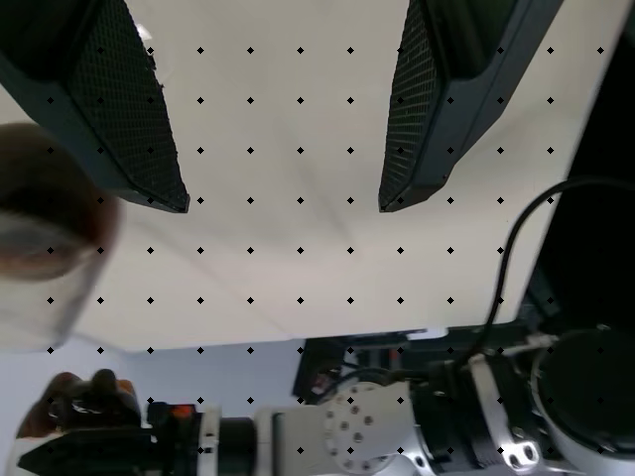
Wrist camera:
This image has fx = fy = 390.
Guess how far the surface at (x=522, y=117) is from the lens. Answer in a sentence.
From where the picture was taken, the surface at (x=522, y=117) is about 27.1 cm away.
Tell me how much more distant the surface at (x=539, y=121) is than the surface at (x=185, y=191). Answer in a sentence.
The depth of the surface at (x=539, y=121) exceeds that of the surface at (x=185, y=191) by 16.8 cm.
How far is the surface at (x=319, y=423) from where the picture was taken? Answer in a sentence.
In this image, the depth of the surface at (x=319, y=423) is roughly 25.5 cm.
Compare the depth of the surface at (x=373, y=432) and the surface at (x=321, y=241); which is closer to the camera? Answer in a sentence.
Of the surface at (x=373, y=432) and the surface at (x=321, y=241), the lower depth value goes to the surface at (x=373, y=432).
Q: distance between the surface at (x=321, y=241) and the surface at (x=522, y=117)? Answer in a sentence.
In the real scene, the surface at (x=321, y=241) and the surface at (x=522, y=117) are separated by 21.7 cm, point to point.
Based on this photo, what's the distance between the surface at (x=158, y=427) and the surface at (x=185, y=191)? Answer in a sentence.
From the surface at (x=158, y=427) to the surface at (x=185, y=191) it is 20.7 cm.
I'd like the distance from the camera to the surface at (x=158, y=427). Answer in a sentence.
From where the picture was taken, the surface at (x=158, y=427) is about 24.9 cm away.
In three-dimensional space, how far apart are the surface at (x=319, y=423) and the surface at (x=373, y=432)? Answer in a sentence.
The distance from the surface at (x=319, y=423) to the surface at (x=373, y=432) is 3.8 cm.
